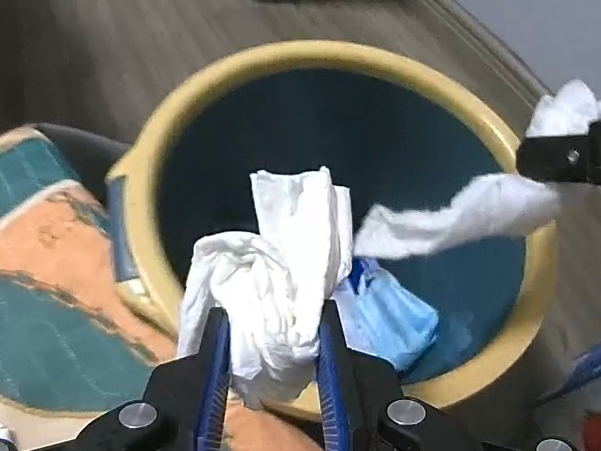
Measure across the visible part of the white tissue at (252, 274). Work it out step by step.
Physical span ~ 4.0 cm
Edge pixels: (193, 254), (324, 300)
Span in the image = sqrt((324 - 193)**2 + (300 - 254)**2) = 139 px
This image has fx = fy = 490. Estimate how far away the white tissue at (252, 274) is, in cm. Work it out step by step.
Depth = focal length * physical span / span in the image = 490 * 4.0 / 139 = 14.1 cm
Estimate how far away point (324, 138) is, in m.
0.395
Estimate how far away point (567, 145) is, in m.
0.158
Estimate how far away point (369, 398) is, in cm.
8.4
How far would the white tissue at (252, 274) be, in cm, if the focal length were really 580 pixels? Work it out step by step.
Depth = focal length * physical span / span in the image = 580 * 4.0 / 139 = 16.7 cm
